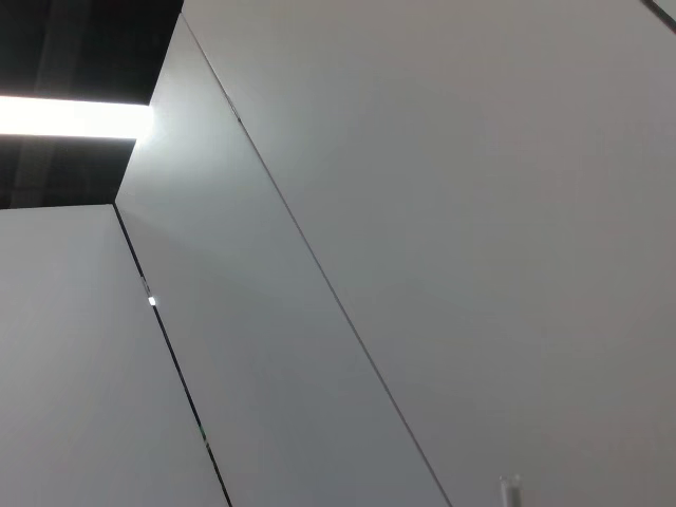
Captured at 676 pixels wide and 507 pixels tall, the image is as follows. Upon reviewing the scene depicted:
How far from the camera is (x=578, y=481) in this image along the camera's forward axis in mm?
496

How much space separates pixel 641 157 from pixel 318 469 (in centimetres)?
50.3

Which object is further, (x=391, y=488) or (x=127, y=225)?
(x=127, y=225)

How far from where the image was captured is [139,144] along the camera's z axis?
1.09 metres

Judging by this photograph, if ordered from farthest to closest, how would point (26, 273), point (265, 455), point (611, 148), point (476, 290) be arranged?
point (26, 273) > point (265, 455) > point (476, 290) > point (611, 148)

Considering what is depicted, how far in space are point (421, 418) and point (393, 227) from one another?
0.618ft

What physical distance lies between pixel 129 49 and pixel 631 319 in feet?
8.89

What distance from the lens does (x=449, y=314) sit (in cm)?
58.5

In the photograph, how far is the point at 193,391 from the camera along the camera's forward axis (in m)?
0.99

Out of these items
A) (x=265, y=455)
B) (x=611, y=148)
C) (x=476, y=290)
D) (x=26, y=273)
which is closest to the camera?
(x=611, y=148)

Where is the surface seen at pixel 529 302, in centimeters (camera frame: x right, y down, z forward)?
(14.9, 3.8, 52.0)

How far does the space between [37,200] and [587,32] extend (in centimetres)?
311.6

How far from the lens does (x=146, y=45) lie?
277.6 cm

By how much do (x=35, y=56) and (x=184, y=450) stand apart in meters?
2.17

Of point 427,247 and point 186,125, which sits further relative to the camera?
point 186,125

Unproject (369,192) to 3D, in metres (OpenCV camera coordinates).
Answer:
(0.025, -0.064, 0.655)

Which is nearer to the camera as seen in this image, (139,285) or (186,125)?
(186,125)

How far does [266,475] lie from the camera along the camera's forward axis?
2.753 feet

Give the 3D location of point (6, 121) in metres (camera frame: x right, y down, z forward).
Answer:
(-0.766, -0.302, 1.464)

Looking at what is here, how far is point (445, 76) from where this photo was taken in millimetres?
566

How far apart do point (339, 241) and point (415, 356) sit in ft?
0.51

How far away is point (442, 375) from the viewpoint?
59.8cm

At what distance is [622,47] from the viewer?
0.45 m
